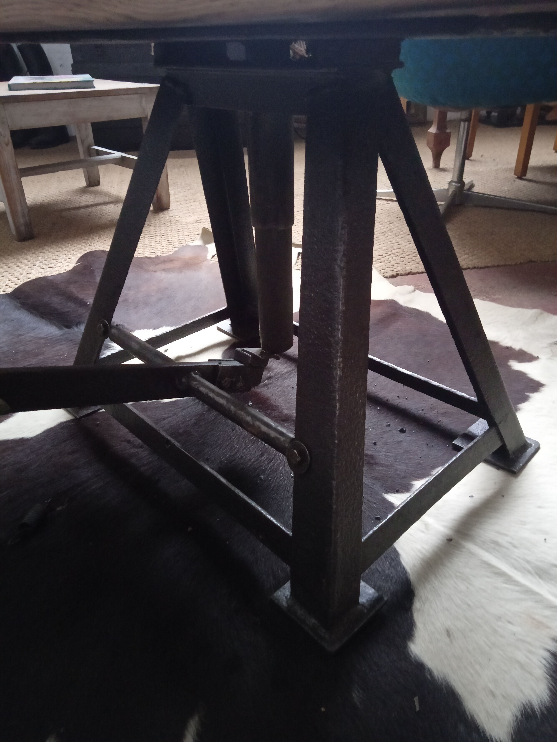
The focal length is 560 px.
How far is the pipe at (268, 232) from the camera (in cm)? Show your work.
Opposite edges: (269, 113), (275, 352)
Actual span ≈ 32.3 cm
Span in pixels = √((275 - 269)² + (352 - 113)²) = 239 px
Depth = focal length × actual span / span in pixels = 560 × 32.3 / 239 = 75.7 cm
